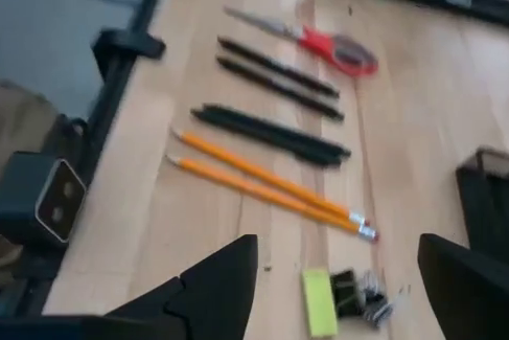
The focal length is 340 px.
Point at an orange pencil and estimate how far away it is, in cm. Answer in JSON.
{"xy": [194, 141], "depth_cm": 29.4}
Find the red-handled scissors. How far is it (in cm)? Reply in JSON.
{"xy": [339, 50], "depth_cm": 40.0}
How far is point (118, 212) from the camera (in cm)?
24.8
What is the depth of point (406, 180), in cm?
34.0
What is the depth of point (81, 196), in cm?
23.1
